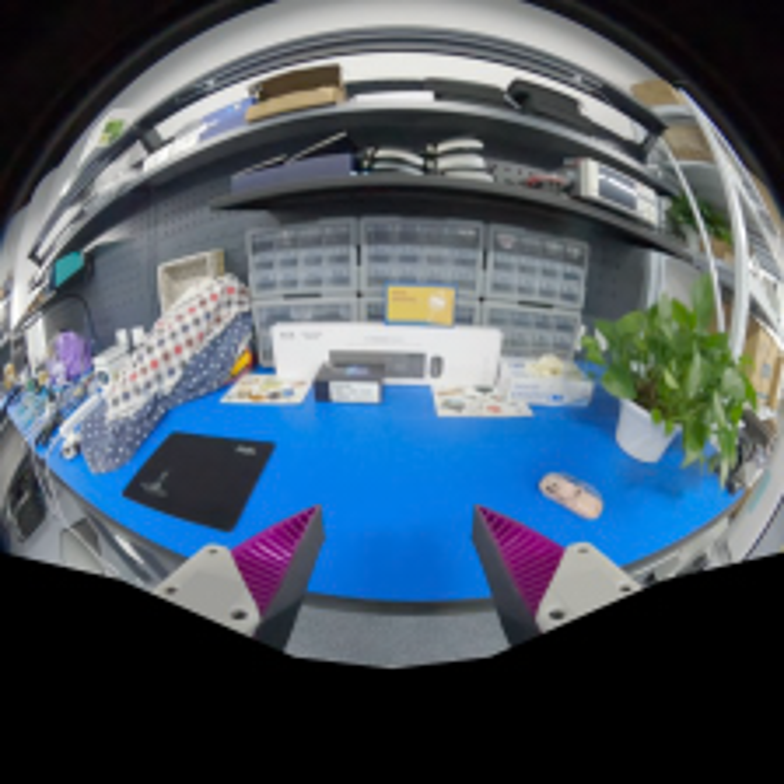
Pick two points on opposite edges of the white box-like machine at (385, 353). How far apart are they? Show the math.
Real size ≈ 12.3 cm
Edge pixels: (385, 379), (387, 327)
Size in the image = √((387 - 385)² + (379 - 327)²) = 52 px
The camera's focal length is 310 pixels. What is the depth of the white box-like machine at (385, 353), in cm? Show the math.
Depth = focal length · real size / size in the image = 310 · 12.3 / 52 = 73.3 cm
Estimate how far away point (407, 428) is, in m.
0.566
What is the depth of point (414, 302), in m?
0.635
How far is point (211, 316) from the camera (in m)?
0.678
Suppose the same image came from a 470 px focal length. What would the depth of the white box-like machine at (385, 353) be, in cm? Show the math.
Depth = focal length · real size / size in the image = 470 · 12.3 / 52 = 111.2 cm
